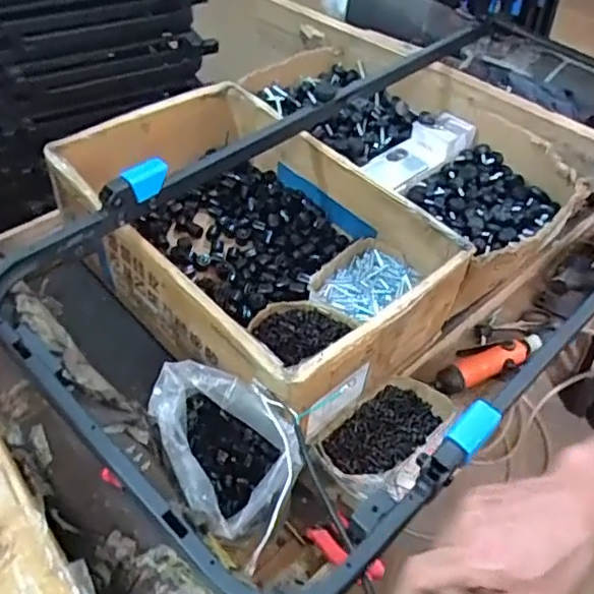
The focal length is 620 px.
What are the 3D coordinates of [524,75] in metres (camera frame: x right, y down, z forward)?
(0.429, -0.417, 1.176)

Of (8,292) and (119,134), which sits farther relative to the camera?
(119,134)

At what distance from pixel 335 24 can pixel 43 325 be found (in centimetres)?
90.8

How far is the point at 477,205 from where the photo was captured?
1.07m

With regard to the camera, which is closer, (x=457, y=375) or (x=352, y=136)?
(x=457, y=375)

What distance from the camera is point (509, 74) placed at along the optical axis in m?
1.18

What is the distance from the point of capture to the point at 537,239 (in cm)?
90.0

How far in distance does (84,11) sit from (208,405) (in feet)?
4.14

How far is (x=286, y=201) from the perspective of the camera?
1034mm

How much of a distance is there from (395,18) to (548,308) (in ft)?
2.33

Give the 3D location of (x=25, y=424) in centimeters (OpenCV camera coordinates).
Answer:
(-25.8, 12.2, 59.4)

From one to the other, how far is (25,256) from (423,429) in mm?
520

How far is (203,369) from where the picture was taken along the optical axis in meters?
0.69

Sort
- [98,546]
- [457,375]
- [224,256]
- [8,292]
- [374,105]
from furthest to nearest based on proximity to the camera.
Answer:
[374,105], [224,256], [457,375], [8,292], [98,546]

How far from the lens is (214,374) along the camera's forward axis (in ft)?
2.27

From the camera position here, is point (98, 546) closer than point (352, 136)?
Yes

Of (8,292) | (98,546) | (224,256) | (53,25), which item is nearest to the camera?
(98,546)

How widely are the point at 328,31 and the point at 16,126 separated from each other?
0.83 m

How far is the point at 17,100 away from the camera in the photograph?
5.112 ft

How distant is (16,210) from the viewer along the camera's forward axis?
6.940 feet

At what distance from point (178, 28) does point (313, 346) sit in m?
1.26

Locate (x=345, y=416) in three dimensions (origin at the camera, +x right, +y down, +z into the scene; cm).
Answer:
(6.3, 15.5, 81.0)

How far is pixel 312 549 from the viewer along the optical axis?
755 millimetres
